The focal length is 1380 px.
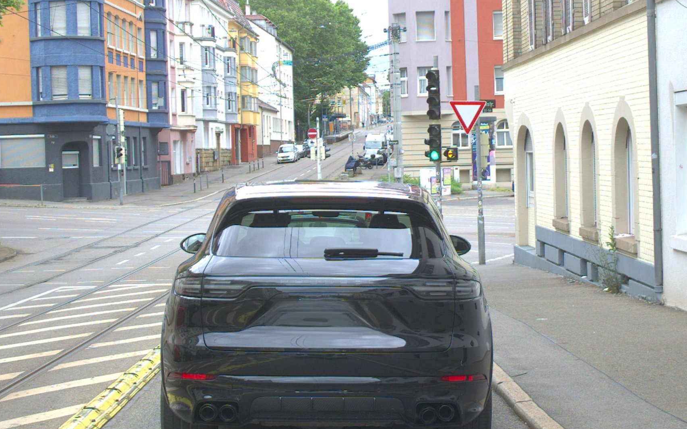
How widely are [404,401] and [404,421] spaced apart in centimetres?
13

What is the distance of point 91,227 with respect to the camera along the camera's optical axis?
164ft

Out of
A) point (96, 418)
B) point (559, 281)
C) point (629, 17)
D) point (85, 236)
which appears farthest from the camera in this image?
point (85, 236)

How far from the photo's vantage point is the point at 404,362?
7.41m

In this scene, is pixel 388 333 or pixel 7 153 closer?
pixel 388 333

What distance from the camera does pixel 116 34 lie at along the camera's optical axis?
77.4 metres

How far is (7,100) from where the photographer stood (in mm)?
68896

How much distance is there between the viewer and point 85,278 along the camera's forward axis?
27.6 m

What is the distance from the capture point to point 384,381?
739 centimetres

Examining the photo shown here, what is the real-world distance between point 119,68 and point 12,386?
221ft

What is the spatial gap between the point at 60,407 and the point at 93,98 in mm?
62374

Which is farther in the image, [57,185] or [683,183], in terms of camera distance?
[57,185]

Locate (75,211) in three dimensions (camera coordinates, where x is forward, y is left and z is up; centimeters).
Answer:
(5878, 1142, 14)

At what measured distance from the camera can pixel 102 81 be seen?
236ft

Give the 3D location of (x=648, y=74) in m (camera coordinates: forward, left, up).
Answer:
(18.71, -4.14, 1.88)

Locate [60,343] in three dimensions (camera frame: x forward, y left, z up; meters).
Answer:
(15.21, 3.12, -1.42)

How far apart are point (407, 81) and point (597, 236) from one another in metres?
48.0

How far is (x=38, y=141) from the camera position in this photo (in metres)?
72.5

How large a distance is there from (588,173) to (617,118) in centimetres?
262

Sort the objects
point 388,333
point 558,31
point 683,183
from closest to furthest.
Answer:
point 388,333 → point 683,183 → point 558,31

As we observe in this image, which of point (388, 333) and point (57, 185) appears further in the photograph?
point (57, 185)

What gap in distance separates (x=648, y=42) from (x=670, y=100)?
4.96ft

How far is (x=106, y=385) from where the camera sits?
38.0 ft
